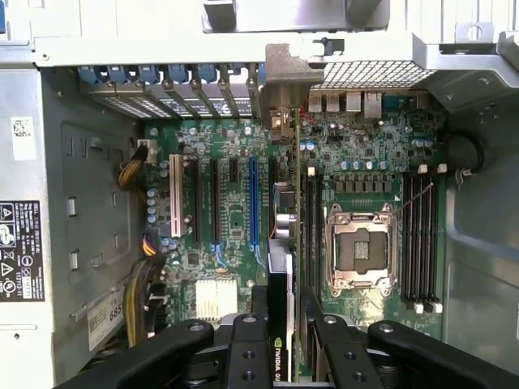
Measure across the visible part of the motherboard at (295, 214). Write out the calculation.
Real size ≈ 31.7 cm
Edges: (147, 213), (444, 215)
Apparent size = √((444 - 147)² + (215 - 213)²) = 297 px
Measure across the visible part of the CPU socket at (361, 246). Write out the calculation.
Real size ≈ 8.2 cm
Edges: (361, 212), (361, 288)
Apparent size = 288 - 212 = 76 px
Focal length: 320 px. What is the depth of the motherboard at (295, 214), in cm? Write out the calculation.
Distance = focal length · real size / apparent size = 320 · 31.7 / 297 = 34.2 cm
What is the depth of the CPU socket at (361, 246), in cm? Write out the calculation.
Distance = focal length · real size / apparent size = 320 · 8.2 / 76 = 34.5 cm
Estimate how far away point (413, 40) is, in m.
0.185
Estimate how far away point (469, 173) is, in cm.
30.9
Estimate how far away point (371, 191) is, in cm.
33.5
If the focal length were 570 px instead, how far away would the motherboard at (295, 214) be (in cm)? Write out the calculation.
Distance = focal length · real size / apparent size = 570 · 31.7 / 297 = 60.8 cm
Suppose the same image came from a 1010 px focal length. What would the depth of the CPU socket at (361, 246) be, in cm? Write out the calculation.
Distance = focal length · real size / apparent size = 1010 · 8.2 / 76 = 109.0 cm
